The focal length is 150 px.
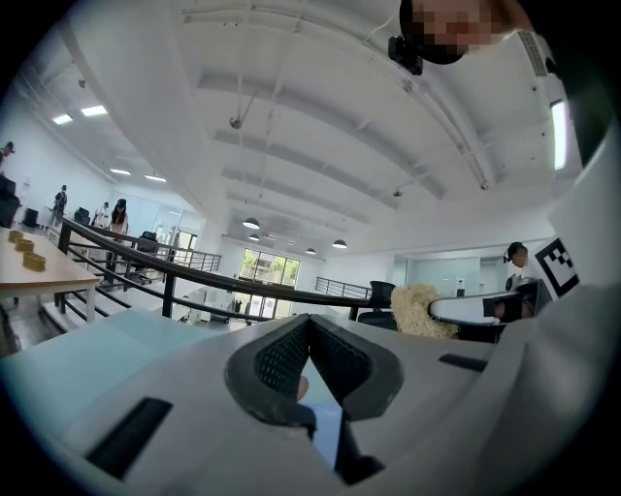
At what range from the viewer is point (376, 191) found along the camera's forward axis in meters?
3.805

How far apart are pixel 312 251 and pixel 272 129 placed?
210.47 inches

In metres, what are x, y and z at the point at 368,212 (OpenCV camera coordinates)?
(2.108, -1.044, 4.894)

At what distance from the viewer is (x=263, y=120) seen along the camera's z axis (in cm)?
227.3

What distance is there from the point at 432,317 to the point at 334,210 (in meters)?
5.063

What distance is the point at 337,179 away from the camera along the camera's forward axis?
3499 millimetres

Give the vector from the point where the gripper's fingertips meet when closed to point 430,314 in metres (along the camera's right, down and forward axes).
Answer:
(0.143, 0.037, 0.029)

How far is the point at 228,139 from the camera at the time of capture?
8.899 ft

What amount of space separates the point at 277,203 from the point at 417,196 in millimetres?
4638

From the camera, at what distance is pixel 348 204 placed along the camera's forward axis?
4.737m

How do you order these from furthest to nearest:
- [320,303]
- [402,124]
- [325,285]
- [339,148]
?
[325,285]
[339,148]
[402,124]
[320,303]

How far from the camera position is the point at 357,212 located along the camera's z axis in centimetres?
510.1

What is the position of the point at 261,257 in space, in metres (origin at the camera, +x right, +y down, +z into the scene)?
(-2.194, 0.713, 6.513)

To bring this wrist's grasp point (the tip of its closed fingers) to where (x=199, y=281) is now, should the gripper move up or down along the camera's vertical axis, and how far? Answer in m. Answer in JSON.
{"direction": "down", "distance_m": 0.197}

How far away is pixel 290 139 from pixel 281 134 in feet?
0.746

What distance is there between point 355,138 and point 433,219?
306.1 cm

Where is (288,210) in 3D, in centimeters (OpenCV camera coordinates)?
(-81.8, -126.6, 575.7)

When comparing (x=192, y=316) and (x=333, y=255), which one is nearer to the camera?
(x=192, y=316)

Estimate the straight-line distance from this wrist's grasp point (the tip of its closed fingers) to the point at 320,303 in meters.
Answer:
0.997

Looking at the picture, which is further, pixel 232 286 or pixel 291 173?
pixel 291 173

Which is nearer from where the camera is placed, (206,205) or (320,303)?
(320,303)

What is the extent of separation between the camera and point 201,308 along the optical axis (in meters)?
0.769

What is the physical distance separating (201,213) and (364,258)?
605.2 centimetres

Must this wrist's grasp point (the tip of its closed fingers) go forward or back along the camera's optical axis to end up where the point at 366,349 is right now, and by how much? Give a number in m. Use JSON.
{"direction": "back", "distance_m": 0.055}

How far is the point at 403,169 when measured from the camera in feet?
8.122

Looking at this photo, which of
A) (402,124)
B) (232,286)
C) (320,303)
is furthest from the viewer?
(402,124)

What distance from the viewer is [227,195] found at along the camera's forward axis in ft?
16.591
